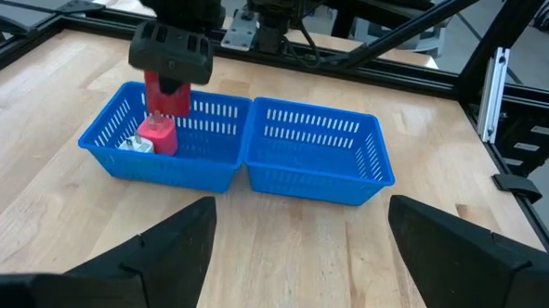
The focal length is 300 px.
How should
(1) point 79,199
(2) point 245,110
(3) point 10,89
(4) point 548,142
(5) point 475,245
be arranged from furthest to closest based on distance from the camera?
(4) point 548,142 → (3) point 10,89 → (2) point 245,110 → (1) point 79,199 → (5) point 475,245

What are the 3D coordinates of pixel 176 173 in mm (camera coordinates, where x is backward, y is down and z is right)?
(-293, 19, -96)

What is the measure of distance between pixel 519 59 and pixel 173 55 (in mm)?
3587

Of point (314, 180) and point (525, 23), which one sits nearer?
point (314, 180)

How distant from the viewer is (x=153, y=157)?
0.888 ft

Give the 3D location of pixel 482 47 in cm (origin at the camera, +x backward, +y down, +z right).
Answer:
(-48.1, -17.2, 33.5)

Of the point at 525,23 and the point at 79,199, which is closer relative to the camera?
the point at 79,199

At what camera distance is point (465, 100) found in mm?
533

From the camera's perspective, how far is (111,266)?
60 mm

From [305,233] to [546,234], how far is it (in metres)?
0.292

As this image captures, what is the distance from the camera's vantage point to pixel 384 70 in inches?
21.73

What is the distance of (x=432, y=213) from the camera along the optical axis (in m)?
0.086

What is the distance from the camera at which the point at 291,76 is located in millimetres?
517

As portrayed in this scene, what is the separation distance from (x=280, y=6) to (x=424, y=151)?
30.9 cm

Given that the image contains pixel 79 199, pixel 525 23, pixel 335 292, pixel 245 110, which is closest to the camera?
pixel 335 292

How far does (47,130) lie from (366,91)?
1.522 feet

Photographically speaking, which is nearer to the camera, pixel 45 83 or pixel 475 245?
pixel 475 245

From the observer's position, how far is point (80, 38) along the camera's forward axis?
504 mm

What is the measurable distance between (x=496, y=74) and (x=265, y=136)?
15.11 inches

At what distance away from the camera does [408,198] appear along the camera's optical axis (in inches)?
3.90

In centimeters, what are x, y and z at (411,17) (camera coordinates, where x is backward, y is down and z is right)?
(-65.9, -30.2, 30.1)

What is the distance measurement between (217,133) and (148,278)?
1.052 ft

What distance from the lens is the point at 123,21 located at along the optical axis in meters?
0.543
